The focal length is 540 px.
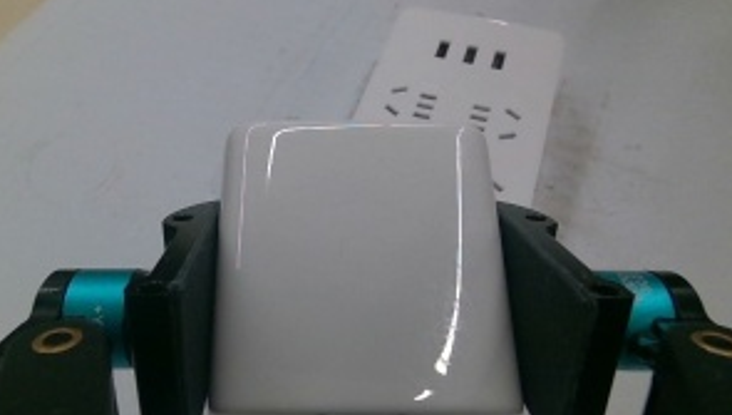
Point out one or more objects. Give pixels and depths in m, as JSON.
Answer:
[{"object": "white charger", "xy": [363, 269], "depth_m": 0.093}]

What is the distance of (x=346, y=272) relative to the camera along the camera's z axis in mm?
93

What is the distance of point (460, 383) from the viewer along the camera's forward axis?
0.287 feet

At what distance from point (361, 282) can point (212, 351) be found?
0.028m

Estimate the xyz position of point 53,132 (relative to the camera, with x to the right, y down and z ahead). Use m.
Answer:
(-0.178, -0.043, 0.290)

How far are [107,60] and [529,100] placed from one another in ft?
0.809

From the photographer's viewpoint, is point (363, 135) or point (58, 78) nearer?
point (363, 135)

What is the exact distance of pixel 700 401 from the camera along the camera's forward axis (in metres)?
0.064

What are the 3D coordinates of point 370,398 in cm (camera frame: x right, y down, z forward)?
(0.1, 3.1, 8.6)

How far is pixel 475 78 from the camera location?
10.74 inches

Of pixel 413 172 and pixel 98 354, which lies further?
pixel 413 172

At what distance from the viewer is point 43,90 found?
309mm

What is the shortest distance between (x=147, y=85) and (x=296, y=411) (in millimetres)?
276

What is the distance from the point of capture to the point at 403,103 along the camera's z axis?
26.3 cm

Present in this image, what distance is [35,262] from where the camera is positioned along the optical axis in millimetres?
244

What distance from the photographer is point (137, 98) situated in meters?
0.306

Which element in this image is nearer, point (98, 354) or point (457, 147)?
point (98, 354)
